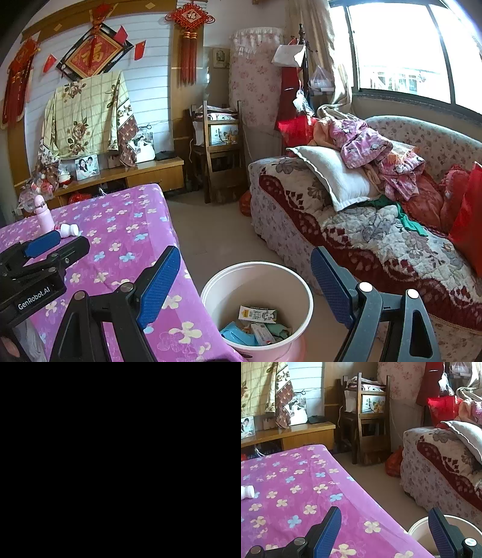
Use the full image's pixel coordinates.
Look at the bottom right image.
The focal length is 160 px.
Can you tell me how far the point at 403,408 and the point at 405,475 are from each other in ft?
2.907

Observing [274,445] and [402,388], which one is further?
[402,388]

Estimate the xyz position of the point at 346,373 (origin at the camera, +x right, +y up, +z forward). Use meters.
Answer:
(-0.211, 1.024, 1.737)

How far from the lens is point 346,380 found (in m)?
1.648

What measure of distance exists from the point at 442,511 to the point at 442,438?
1.401 feet

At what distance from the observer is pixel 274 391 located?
1261mm

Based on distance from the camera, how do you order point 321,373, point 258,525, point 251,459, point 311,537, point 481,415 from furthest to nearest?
point 321,373
point 481,415
point 251,459
point 258,525
point 311,537

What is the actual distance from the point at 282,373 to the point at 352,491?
143.7 cm

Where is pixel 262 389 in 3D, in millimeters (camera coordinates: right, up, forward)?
(-993, 692, 1269)

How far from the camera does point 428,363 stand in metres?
1.338

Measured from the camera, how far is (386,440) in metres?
1.681

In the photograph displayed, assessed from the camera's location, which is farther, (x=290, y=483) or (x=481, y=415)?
(x=481, y=415)

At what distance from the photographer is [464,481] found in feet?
2.108

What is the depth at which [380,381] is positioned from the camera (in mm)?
1668

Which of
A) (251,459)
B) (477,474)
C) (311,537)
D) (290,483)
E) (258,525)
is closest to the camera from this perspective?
(311,537)

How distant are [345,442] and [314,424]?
16.78 inches

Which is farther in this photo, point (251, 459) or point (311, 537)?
point (251, 459)

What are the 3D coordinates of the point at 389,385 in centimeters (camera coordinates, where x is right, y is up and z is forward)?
(27.3, 77.6, 154.7)

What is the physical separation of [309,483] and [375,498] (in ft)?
2.436

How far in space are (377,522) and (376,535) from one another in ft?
0.128

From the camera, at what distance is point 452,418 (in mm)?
938

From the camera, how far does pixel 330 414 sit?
72.04 inches

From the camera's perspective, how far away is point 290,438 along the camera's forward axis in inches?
55.78
